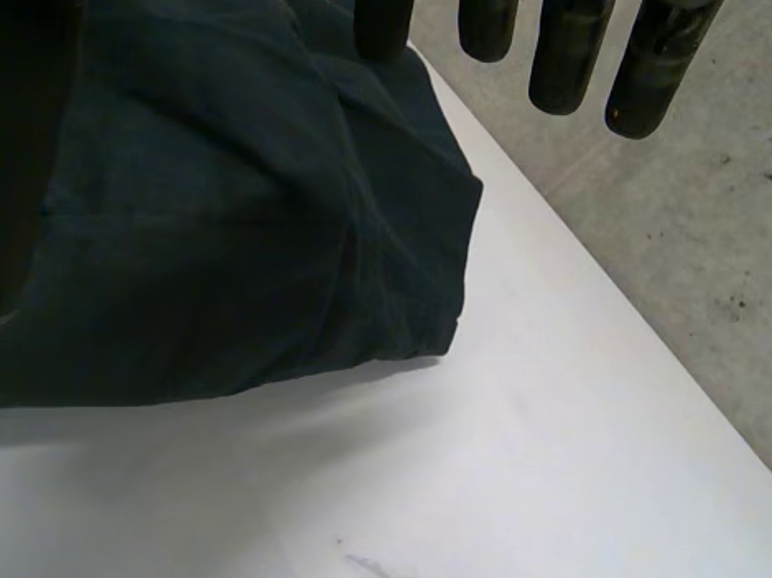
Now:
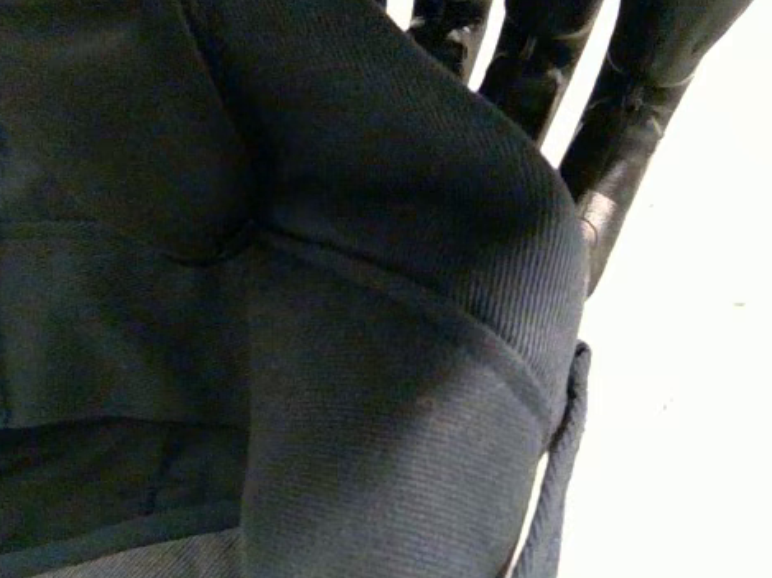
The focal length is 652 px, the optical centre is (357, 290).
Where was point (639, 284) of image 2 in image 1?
out of view
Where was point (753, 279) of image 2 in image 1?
out of view
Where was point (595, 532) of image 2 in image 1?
out of view
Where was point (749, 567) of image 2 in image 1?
out of view
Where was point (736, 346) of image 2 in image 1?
out of view
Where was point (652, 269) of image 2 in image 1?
out of view
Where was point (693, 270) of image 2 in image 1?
out of view
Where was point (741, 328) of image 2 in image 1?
out of view
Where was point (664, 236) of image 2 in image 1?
out of view
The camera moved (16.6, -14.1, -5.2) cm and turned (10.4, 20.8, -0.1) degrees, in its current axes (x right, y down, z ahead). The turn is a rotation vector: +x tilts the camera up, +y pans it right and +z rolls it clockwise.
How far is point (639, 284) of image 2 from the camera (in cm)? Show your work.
In image 1: out of view, so can't triangulate
Estimated depth ≈ 65.0 cm
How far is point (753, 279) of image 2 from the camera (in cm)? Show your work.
In image 1: out of view, so can't triangulate
Estimated depth ≈ 61.9 cm
